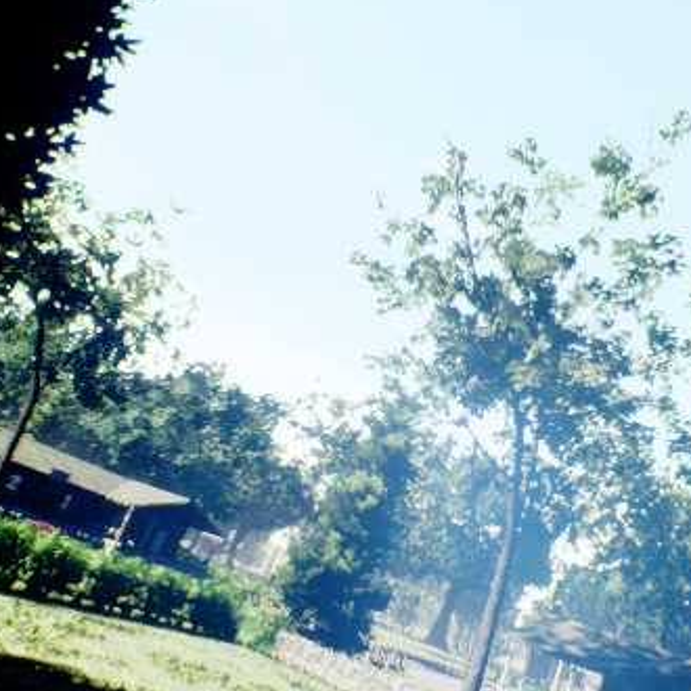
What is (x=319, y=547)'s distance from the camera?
37.7m

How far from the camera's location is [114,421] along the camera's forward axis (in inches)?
3255

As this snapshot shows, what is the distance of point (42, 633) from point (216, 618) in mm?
12959

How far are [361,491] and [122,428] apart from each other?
164 feet

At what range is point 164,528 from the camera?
68.4 m

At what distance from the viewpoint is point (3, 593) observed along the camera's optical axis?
78.1 ft

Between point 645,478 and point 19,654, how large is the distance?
4711 cm

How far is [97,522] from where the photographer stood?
2455 inches

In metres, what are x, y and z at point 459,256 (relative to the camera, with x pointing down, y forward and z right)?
(-3.39, 26.98, 4.73)

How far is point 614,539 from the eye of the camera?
53049 millimetres

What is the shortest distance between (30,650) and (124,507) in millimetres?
50352

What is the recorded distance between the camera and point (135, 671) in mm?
18636

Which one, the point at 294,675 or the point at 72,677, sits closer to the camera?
the point at 72,677

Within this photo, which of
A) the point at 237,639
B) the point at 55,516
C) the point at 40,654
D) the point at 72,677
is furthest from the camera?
the point at 55,516

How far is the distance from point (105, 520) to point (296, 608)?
113 ft

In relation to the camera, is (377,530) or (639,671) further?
(377,530)

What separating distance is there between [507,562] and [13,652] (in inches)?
705

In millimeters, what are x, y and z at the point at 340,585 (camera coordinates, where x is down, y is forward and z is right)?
(13711, 37015, -149)

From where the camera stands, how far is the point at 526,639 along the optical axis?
32293 mm

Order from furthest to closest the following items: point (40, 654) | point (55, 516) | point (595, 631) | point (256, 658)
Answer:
point (55, 516) > point (595, 631) > point (256, 658) > point (40, 654)

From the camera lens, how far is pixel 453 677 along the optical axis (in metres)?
56.0

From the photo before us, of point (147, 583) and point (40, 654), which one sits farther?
point (147, 583)

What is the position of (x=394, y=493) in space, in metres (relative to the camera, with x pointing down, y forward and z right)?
(8.72, 38.06, 3.01)
